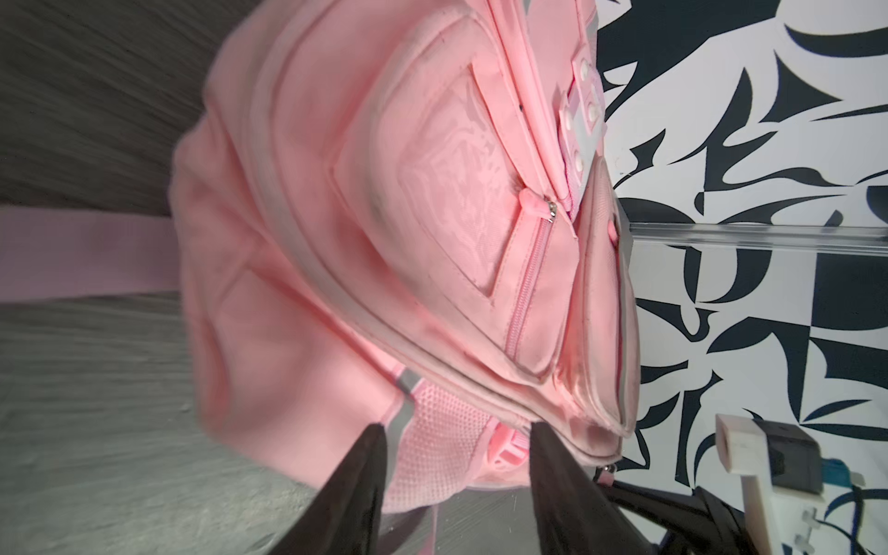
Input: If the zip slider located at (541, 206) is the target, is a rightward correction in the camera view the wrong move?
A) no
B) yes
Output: A
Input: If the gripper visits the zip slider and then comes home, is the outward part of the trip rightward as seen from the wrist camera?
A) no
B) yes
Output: B
